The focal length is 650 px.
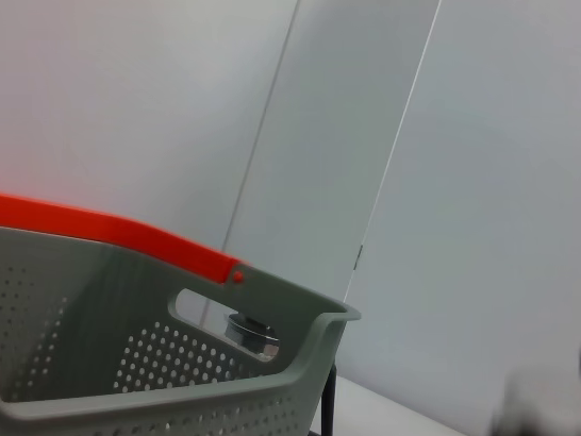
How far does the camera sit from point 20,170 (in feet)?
1.641

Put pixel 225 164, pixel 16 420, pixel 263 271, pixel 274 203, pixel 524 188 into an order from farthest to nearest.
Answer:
pixel 524 188
pixel 274 203
pixel 225 164
pixel 263 271
pixel 16 420

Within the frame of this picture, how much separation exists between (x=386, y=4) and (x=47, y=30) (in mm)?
524

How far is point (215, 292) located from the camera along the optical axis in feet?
1.692

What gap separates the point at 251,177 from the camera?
2.413 ft

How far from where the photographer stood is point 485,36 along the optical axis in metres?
1.007

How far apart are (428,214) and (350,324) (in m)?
0.222

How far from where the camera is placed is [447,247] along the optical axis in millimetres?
1001

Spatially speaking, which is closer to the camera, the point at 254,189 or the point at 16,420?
the point at 16,420

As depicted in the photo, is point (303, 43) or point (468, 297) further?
point (468, 297)

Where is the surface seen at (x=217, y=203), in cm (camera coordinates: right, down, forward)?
(-7.9, -1.5, 69.8)

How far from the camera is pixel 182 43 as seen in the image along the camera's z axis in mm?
598

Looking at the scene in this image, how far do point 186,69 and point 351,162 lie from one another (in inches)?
14.48

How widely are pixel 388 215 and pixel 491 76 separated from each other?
26.3cm

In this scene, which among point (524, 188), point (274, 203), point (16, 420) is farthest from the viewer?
point (524, 188)

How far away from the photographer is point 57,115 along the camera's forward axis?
0.515m

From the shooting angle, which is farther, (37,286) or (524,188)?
(524,188)

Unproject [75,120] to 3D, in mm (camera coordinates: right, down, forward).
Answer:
(-174, -78, 528)

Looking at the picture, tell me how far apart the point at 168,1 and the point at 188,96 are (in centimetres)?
8.8

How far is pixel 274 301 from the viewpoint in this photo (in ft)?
1.586

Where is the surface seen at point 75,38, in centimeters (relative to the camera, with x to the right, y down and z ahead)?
(-16.7, -13.9, 51.0)

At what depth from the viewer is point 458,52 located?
1.025m

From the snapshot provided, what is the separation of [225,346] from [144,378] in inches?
3.16
